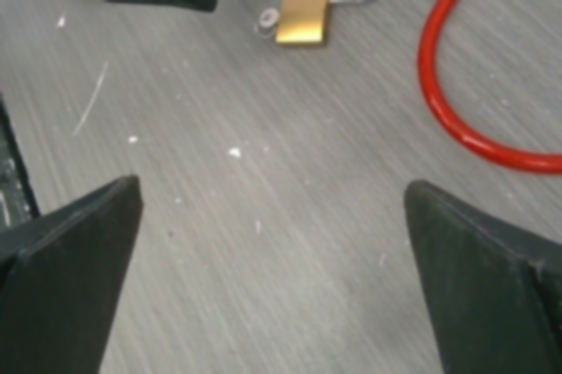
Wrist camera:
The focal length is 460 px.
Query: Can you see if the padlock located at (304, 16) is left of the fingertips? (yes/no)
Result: No
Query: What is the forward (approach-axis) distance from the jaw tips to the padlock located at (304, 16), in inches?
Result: Roughly 9.1 in ahead of the tips.
